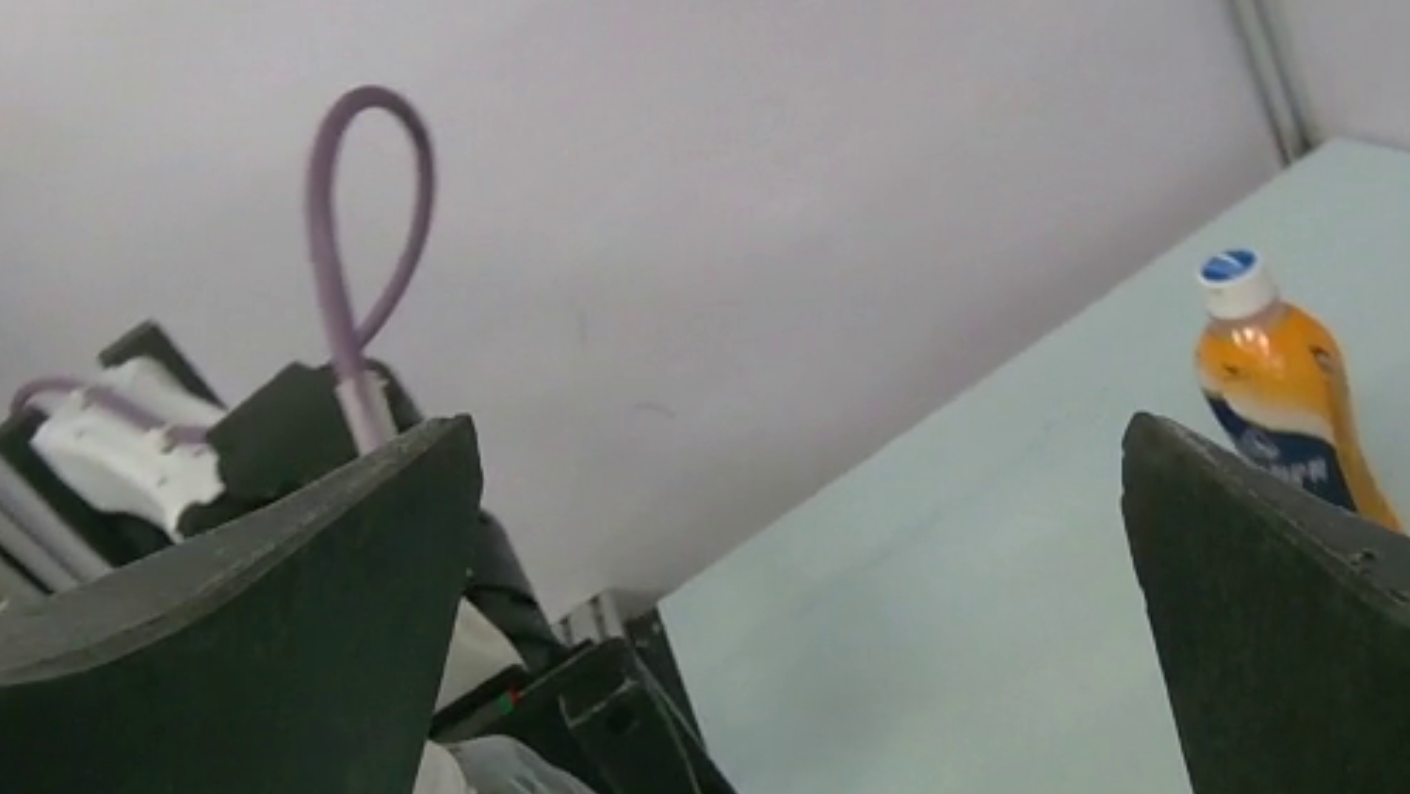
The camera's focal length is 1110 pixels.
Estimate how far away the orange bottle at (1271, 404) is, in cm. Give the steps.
Physical size ~ 5.7 cm
Endpoints: (1222, 421), (1345, 379)
Size in the image = sqrt((1345 - 1222)**2 + (421 - 379)**2) = 130 px
Depth = focal length * physical size / size in the image = 1110 * 5.7 / 130 = 48.7 cm
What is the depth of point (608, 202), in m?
0.843
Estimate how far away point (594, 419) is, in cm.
89.6
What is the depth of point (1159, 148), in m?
0.973
